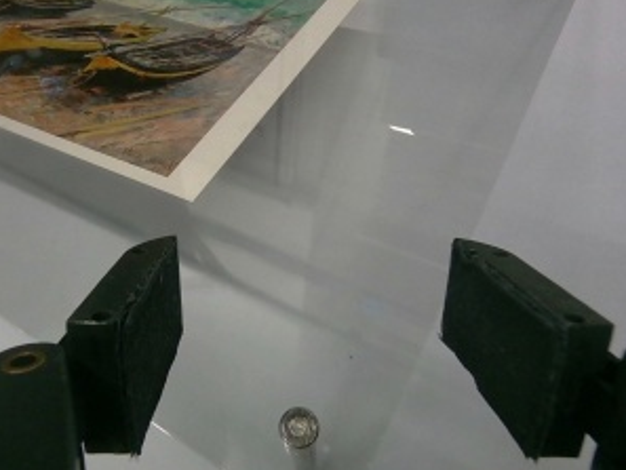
Given pixel (55, 47) and pixel (483, 353), return the one farther from the camera.
Answer: pixel (55, 47)
Depth reading at pixel (144, 201) in mm?
Answer: 196 mm
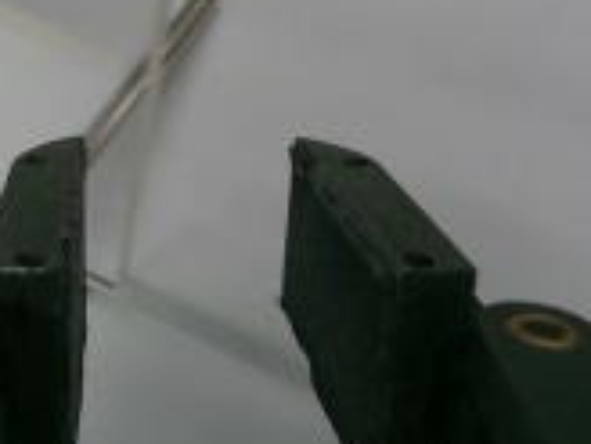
Depth reading at pixel (254, 351) in mm?
Answer: 154 mm
